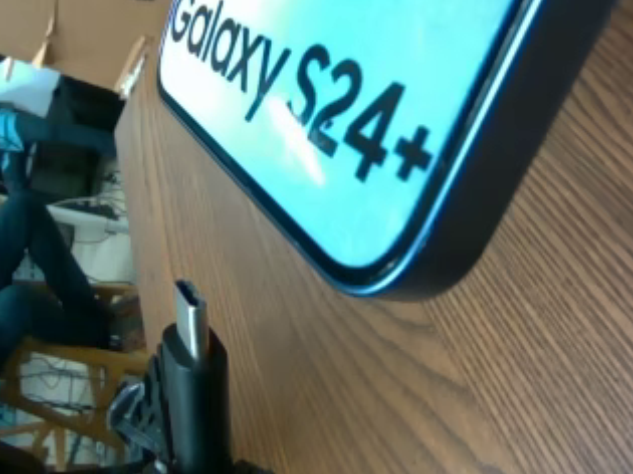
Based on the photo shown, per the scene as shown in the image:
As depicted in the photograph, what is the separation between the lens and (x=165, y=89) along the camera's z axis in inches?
3.89

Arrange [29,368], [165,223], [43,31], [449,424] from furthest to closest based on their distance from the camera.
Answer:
[29,368]
[43,31]
[165,223]
[449,424]

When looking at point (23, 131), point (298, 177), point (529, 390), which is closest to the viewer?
point (298, 177)

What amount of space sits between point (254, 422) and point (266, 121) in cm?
34.0

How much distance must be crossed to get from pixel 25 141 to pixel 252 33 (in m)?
3.964

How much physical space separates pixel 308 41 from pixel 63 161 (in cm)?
379.6

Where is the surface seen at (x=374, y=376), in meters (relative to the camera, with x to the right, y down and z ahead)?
(0.026, 0.065, 0.309)

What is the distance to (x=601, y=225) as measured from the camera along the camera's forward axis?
235mm

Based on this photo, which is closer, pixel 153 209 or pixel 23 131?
pixel 153 209

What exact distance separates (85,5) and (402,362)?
0.614 metres

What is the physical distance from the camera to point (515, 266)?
0.851 ft

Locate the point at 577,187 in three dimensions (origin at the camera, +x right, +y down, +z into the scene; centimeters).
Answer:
(9.1, -1.7, 24.6)

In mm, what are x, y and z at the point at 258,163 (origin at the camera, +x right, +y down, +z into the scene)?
(-6, -8, 70)

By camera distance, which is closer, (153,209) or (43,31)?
(153,209)

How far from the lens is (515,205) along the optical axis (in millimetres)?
266

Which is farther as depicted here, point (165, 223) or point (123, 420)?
point (165, 223)

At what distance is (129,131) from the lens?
76.2 centimetres

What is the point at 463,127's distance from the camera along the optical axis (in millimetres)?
50

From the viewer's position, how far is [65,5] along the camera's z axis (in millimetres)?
715

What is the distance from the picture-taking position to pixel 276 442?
0.361 meters

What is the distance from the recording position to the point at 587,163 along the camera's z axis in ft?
0.806

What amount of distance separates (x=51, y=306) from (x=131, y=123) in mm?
1429

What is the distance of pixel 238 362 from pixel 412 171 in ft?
1.251
